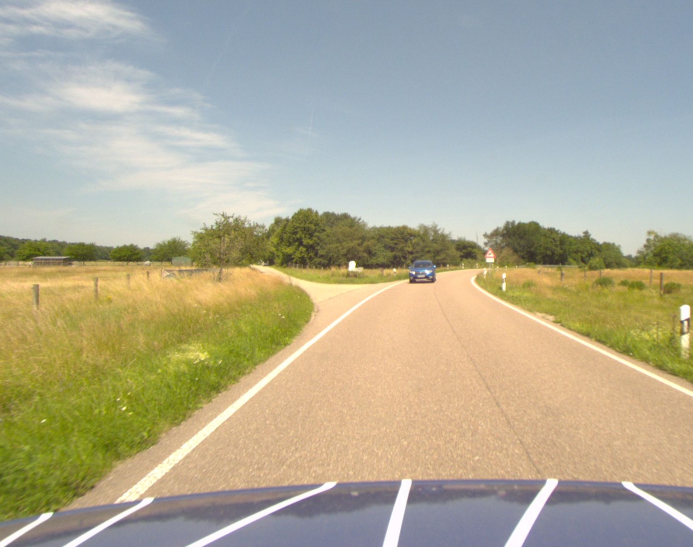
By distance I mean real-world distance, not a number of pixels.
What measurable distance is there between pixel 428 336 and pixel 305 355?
2709 mm

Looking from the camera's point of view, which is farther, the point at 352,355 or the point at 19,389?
the point at 352,355

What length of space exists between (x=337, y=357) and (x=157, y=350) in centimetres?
326

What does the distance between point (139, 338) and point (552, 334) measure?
336 inches

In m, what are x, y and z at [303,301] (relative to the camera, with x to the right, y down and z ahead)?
(-1.50, 1.07, 16.91)

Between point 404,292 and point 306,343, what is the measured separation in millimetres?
13024

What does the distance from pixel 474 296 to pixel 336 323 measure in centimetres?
984

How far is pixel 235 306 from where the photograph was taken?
42.1 ft

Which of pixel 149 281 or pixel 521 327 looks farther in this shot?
pixel 149 281

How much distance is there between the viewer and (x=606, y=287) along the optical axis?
2309 centimetres

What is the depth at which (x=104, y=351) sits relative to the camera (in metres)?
7.57

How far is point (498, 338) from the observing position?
29.4 ft

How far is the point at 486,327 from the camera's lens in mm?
10476

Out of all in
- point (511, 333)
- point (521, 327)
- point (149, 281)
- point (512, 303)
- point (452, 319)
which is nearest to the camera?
point (511, 333)

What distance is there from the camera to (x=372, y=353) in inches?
311

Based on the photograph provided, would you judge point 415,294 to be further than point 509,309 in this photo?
Yes

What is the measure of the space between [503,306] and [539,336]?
6663mm

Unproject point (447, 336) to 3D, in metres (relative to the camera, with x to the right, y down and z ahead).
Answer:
(2.21, 1.36, 9.00)

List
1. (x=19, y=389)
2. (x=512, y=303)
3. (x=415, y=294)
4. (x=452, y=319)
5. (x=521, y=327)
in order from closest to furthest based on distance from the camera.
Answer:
(x=19, y=389) < (x=521, y=327) < (x=452, y=319) < (x=512, y=303) < (x=415, y=294)

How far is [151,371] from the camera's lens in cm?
635

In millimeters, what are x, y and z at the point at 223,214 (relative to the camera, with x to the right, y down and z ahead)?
(-12734, -6266, 48487)

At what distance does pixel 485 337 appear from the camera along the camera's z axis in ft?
29.4

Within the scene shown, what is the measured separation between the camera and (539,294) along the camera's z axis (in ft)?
63.0
